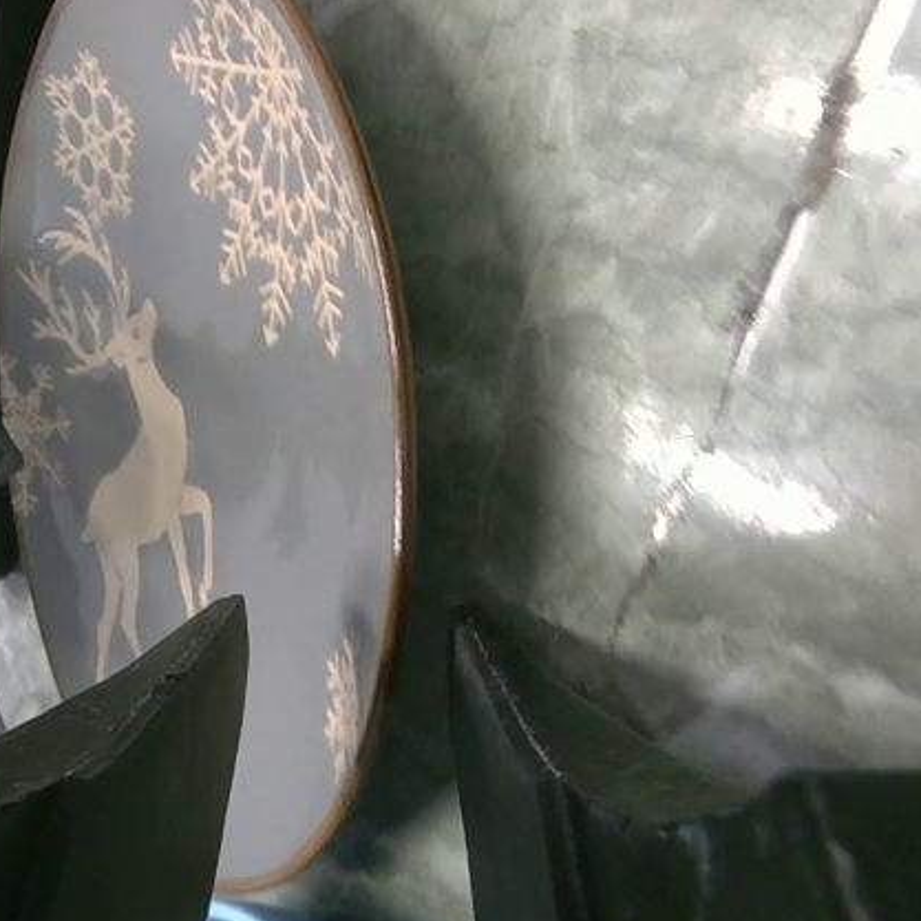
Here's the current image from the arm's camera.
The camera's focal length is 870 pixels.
1. Looking down the gripper's axis, how far ahead of the tips is the grey plate at (204, 341)? Give it in inches. Roughly is fine.
Close to 3 inches.
2. Verify: TCP axis passes within 0.6 inches of the grey plate at (204, 341).
no
